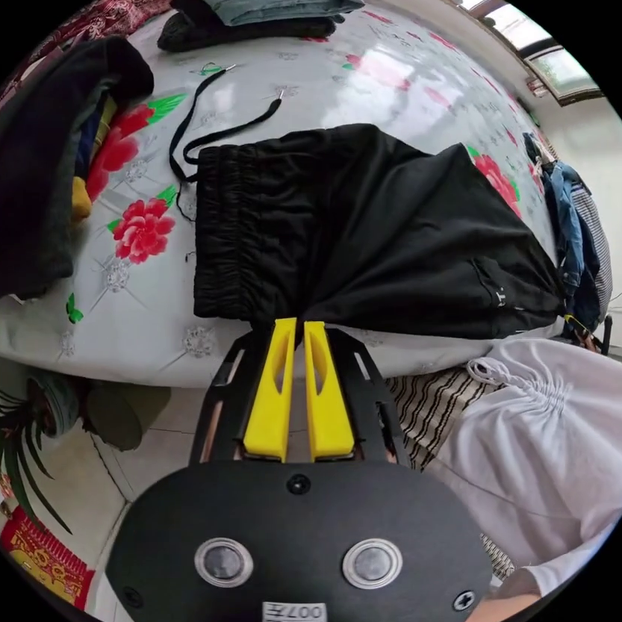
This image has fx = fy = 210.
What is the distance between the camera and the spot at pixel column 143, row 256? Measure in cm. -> Roughly 20.5 centimeters.
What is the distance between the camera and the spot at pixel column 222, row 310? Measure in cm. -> Roughly 20.1 centimeters.
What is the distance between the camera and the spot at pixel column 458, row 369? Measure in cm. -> Roughly 36.9 centimeters.
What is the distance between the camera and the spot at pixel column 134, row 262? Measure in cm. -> Roughly 20.1 centimeters.
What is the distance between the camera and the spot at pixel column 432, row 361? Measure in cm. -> Roughly 31.2 centimeters.
